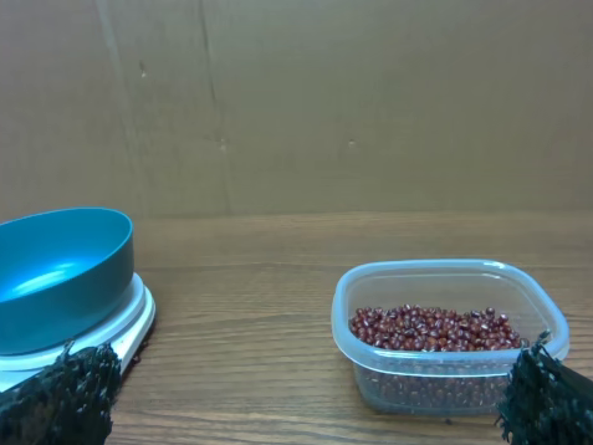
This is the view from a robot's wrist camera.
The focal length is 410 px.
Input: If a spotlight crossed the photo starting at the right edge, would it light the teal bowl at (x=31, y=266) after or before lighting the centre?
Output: after
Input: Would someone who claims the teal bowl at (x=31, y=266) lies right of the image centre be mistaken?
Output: yes
